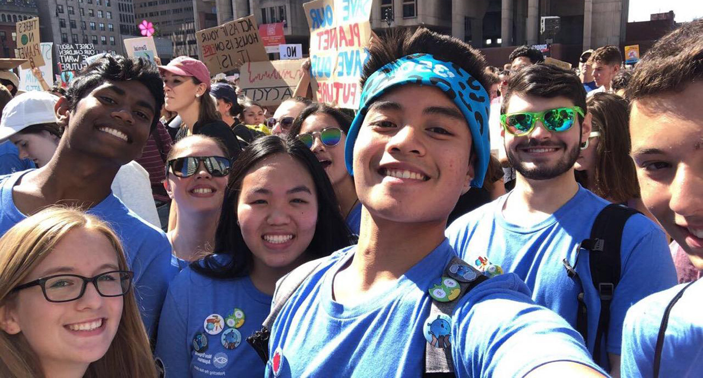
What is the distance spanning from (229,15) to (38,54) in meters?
57.5

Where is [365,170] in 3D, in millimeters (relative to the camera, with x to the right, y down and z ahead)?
(43, -58, 1719)

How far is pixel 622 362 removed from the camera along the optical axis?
4.86 feet

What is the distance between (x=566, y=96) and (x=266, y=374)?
2176 mm

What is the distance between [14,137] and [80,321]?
9.23 ft

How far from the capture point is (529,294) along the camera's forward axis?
1572mm

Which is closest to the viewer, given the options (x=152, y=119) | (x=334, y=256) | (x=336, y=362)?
(x=336, y=362)

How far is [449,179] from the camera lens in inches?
65.2

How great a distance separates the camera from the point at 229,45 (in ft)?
31.4

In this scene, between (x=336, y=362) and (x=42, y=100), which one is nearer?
(x=336, y=362)

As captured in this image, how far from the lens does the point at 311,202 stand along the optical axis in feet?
8.39

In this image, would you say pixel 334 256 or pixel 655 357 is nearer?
pixel 655 357

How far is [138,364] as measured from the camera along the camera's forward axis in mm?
2123

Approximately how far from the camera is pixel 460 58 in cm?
180

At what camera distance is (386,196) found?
1.64 m

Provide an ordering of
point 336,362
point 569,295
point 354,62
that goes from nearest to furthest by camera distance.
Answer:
point 336,362 < point 569,295 < point 354,62

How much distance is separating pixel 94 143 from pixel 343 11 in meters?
3.72

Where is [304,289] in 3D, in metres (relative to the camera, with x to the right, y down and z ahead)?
(-0.16, 0.34, 1.86)

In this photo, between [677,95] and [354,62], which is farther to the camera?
[354,62]

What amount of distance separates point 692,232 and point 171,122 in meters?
7.05

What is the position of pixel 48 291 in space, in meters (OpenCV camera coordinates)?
(-1.03, 0.35, 1.85)

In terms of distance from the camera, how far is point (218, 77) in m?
11.5

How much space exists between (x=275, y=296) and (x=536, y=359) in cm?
100
